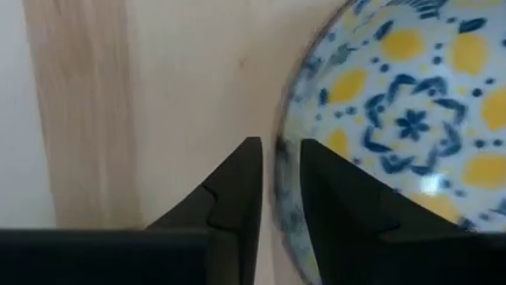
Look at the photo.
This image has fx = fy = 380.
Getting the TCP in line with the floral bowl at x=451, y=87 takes 6.5 cm to the right and 0.8 cm up.
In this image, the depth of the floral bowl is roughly 13.9 cm.
